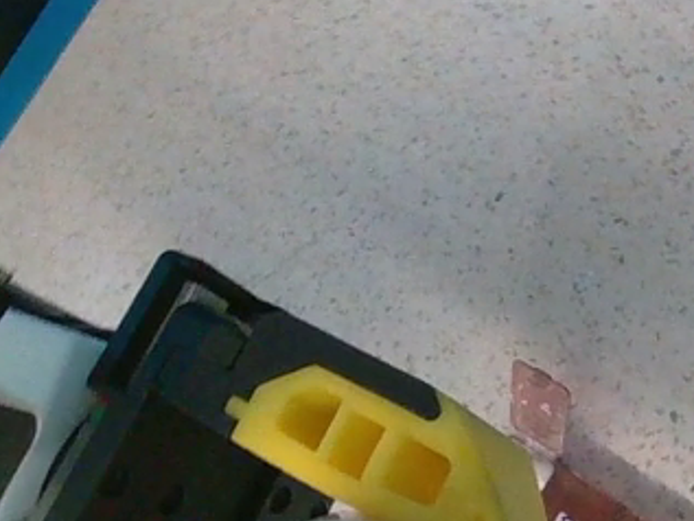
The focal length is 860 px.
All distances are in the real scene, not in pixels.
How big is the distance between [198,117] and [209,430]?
398 mm

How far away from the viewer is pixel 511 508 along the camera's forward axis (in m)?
0.144

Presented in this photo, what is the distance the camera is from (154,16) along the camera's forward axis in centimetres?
61.9

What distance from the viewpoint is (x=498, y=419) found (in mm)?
376

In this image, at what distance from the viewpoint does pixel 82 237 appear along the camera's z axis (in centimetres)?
57.9

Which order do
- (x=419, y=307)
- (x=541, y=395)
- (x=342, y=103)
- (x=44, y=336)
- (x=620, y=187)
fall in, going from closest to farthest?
(x=44, y=336), (x=541, y=395), (x=620, y=187), (x=419, y=307), (x=342, y=103)

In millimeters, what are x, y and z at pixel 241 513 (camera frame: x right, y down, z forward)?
(-24, 58, 197)

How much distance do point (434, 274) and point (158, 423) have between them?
0.851 feet

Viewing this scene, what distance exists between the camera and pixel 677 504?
0.322m

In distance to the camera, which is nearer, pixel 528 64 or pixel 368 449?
pixel 368 449

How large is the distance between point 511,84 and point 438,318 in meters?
0.126

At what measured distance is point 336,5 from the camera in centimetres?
52.3

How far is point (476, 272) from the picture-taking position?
1.338ft

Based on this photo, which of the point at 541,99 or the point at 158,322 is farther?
the point at 541,99

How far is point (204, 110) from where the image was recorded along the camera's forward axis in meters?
0.555

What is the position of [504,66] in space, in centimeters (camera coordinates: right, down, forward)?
(8.1, -9.9, 43.9)

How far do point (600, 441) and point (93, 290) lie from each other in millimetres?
342

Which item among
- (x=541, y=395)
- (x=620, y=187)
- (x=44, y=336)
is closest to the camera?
(x=44, y=336)

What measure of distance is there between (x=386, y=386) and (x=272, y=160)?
0.365 m

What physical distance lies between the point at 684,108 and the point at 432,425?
0.926ft

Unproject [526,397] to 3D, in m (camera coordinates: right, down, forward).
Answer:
(0.070, 0.053, 0.328)

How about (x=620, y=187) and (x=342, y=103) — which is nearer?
(x=620, y=187)

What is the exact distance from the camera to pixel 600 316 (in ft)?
1.199
